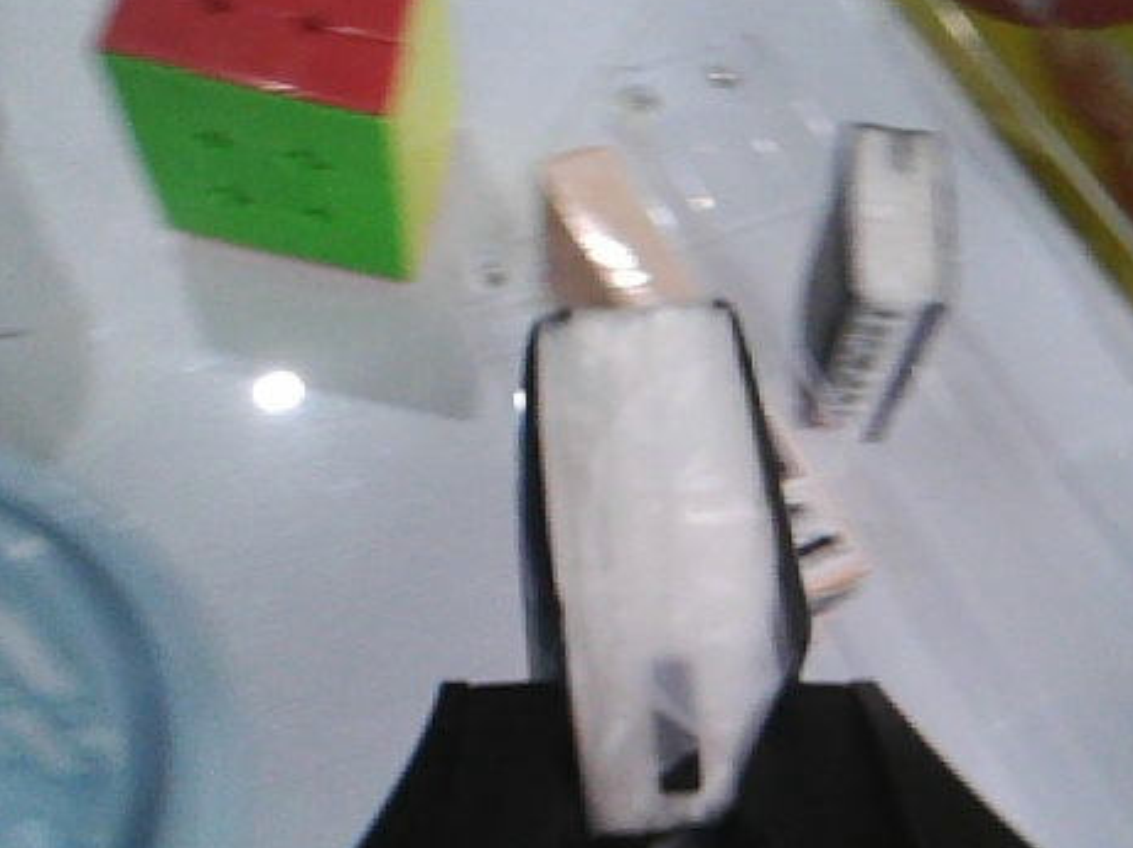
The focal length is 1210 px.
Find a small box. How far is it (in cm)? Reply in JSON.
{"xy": [278, 35], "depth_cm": 37.0}
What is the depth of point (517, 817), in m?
0.090
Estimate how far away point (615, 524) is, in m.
0.111
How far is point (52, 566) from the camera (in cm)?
19.7
